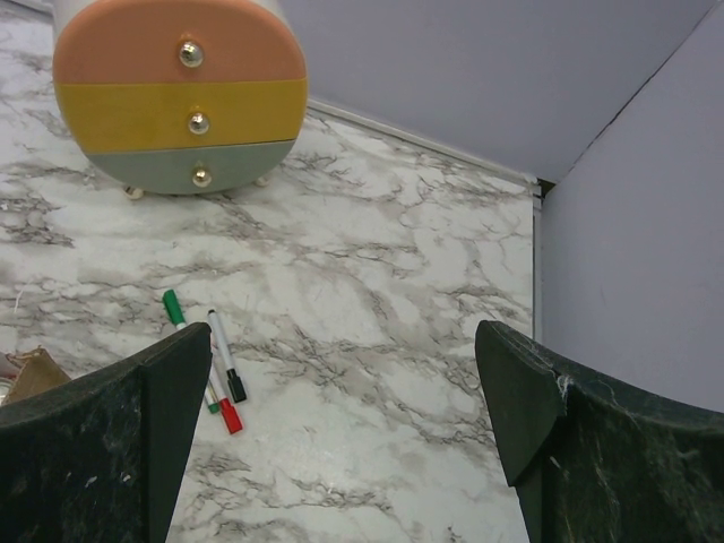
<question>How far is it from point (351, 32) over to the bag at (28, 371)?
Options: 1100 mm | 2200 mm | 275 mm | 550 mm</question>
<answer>550 mm</answer>
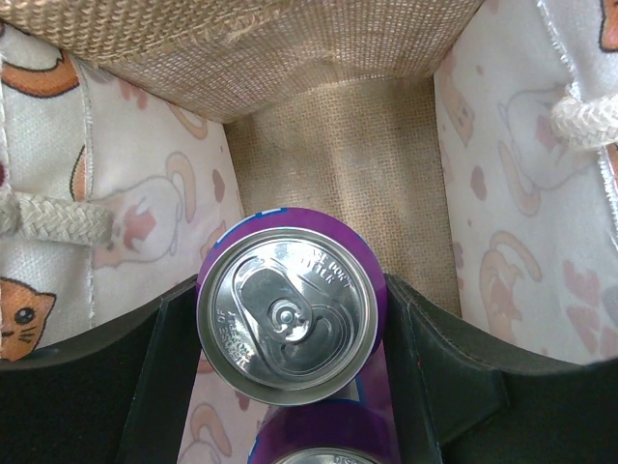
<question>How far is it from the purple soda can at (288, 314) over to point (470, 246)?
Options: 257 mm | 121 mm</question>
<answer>121 mm</answer>
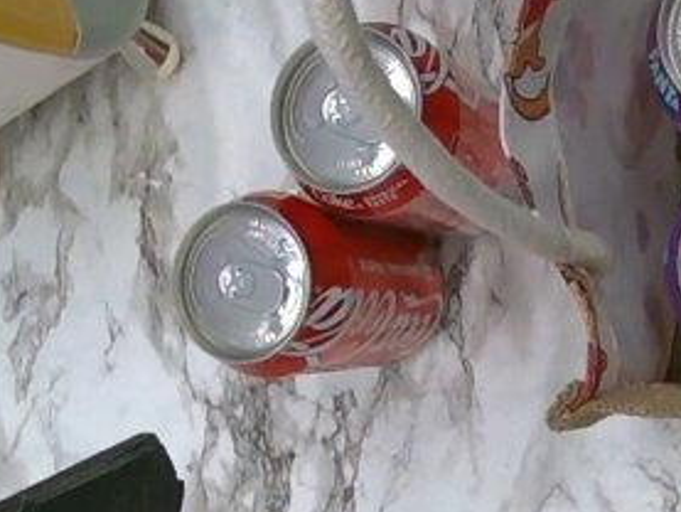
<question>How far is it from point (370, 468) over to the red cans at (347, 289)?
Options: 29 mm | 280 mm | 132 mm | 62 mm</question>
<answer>132 mm</answer>
